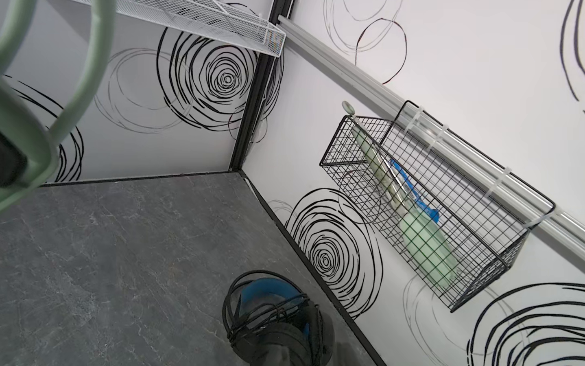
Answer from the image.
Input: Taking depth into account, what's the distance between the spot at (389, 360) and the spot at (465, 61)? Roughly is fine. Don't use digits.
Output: five hundred seventy-two millimetres
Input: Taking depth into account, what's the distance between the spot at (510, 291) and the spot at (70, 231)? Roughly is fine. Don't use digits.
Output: seven hundred eighty-one millimetres
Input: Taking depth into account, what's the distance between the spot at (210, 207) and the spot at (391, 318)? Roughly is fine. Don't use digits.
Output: five hundred two millimetres
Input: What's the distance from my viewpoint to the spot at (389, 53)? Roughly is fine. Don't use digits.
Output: five hundred thirty-five millimetres
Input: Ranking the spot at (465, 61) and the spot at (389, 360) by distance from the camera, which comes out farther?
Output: the spot at (389, 360)
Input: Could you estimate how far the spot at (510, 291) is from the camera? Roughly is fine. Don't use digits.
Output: four hundred seven millimetres
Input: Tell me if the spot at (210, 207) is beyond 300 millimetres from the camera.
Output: yes
